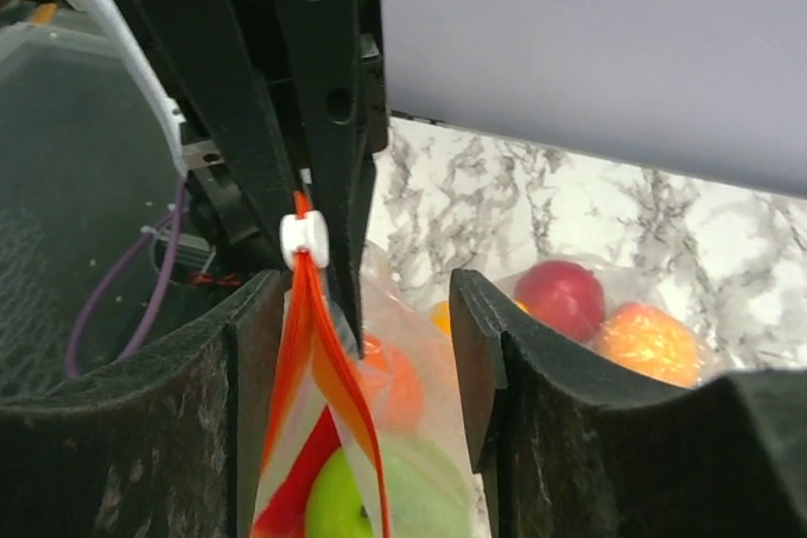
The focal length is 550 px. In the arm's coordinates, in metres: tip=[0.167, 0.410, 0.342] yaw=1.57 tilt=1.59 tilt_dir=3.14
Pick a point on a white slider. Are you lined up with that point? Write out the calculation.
White slider: pixel (303, 236)
Where the gripper would land if lowered vertically: (363, 336)
Error right in the picture: about -0.018 m
Error up in the picture: about 0.007 m
Picture right, in the arm's axes = (cos(yaw), sin(yaw)) = (cos(1.57), sin(1.57)) = (0.001, 1.000)
Picture up, in the arm's axes = (-sin(yaw), cos(yaw)) = (-1.000, 0.001)
Move = error right * picture right + error up * picture up = -0.018 * (0.001, 1.000) + 0.007 * (-1.000, 0.001) = (-0.007, -0.018) m
Target = tip + move = (0.167, 0.410) + (-0.007, -0.018) = (0.160, 0.392) m
Distance to move = sqrt((-0.007)^2 + (-0.018)^2) = 0.019 m
Lined up (within 0.02 m)? 0.019 < 0.02, so yes
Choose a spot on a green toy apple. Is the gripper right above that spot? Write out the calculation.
Green toy apple: pixel (335, 508)
Where the gripper would land if lowered vertically: (363, 336)
Error right in the picture: about -0.010 m
Error up in the picture: about -0.028 m
Picture right, in the arm's axes = (cos(yaw), sin(yaw)) = (cos(1.57), sin(1.57)) = (0.001, 1.000)
Picture up, in the arm's axes = (-sin(yaw), cos(yaw)) = (-1.000, 0.001)
Move = error right * picture right + error up * picture up = -0.010 * (0.001, 1.000) + (-0.028) * (-1.000, 0.001) = (0.028, -0.010) m
Target = tip + move = (0.167, 0.410) + (0.028, -0.010) = (0.195, 0.400) m
Distance to move = sqrt(0.028^2 + (-0.010)^2) = 0.030 m
Lined up (within 0.02 m)? 0.030 >= 0.02, so no
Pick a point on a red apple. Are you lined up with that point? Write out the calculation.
Red apple: pixel (560, 293)
Where the gripper would land if lowered vertically: (363, 336)
Error right in the picture: about 0.162 m
Error up in the picture: about 0.153 m
Picture right, in the arm's axes = (cos(yaw), sin(yaw)) = (cos(1.57), sin(1.57)) = (0.001, 1.000)
Picture up, in the arm's axes = (-sin(yaw), cos(yaw)) = (-1.000, 0.001)
Move = error right * picture right + error up * picture up = 0.162 * (0.001, 1.000) + 0.153 * (-1.000, 0.001) = (-0.153, 0.162) m
Target = tip + move = (0.167, 0.410) + (-0.153, 0.162) = (0.014, 0.572) m
Distance to move = sqrt((-0.153)^2 + 0.162^2) = 0.223 m
Lined up (within 0.02 m)? 0.223 >= 0.02, so no
